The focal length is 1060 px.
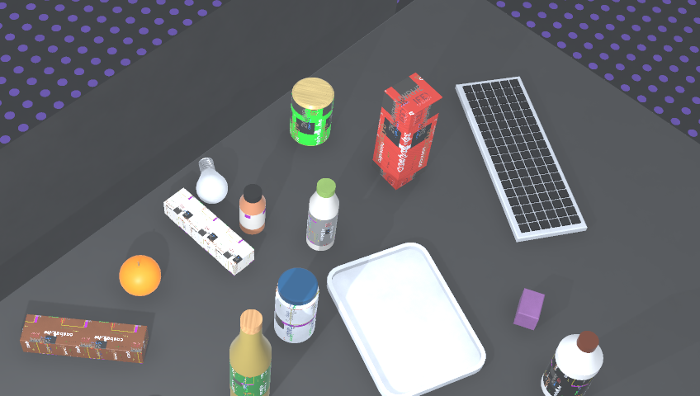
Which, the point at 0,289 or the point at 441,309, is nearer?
the point at 441,309

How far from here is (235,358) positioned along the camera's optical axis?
1.486 metres

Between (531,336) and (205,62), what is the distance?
2.521 ft

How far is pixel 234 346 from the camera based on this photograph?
4.870ft

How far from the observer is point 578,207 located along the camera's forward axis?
186.2 cm

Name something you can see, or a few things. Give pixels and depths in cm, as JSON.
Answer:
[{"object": "box", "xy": [405, 129], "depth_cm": 173.7}, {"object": "can", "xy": [311, 111], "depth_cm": 182.5}]

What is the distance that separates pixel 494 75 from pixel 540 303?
20.92 inches

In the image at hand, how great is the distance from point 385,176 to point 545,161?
0.296 meters

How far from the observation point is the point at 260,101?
219.3 centimetres

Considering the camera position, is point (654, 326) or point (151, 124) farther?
point (151, 124)

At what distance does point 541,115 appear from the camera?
199.8cm

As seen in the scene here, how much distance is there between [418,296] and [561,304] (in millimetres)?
241

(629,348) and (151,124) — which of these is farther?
(151,124)

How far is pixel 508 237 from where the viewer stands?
5.997ft

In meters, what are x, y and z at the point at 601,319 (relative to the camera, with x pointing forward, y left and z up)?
(1.747, -0.416, -0.202)

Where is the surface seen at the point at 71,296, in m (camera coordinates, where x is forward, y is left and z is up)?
(1.687, 0.445, -0.158)

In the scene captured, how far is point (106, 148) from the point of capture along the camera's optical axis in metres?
1.871

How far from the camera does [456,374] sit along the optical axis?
1650mm
